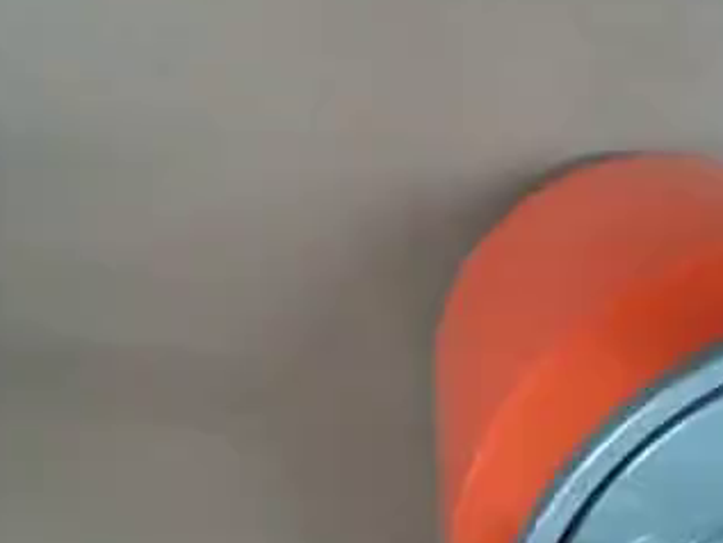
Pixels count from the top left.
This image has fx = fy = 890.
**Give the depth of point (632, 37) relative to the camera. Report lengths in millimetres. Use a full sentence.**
Point (632, 37) appears at a camera distance of 338 millimetres.

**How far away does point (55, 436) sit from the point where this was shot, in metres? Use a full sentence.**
The estimated depth of point (55, 436) from the camera is 0.391 metres.

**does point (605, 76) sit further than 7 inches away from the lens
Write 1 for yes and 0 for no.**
1

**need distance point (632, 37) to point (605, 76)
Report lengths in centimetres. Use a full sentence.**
The segment joining point (632, 37) and point (605, 76) has a length of 1.8 centimetres.

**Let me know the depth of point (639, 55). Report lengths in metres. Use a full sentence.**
The distance from the camera to point (639, 55) is 0.339 metres.

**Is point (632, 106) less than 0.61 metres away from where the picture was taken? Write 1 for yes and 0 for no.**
1

